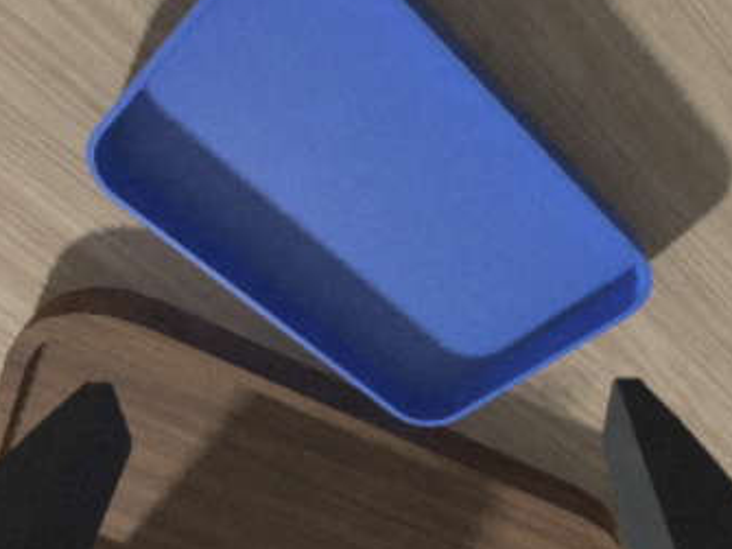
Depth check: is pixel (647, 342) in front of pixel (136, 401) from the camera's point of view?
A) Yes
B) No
A)

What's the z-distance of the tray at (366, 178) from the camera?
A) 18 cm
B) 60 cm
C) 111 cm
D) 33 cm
A)

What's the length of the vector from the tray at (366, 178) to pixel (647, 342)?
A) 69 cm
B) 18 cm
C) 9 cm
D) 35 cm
C)

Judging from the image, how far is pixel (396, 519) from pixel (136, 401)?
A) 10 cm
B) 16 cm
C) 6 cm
A)

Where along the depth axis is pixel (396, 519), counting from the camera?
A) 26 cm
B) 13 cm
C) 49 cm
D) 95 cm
A)

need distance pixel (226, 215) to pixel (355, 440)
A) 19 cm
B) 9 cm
B)

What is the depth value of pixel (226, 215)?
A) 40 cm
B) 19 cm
B)

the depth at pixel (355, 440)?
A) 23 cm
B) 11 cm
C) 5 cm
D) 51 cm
A)

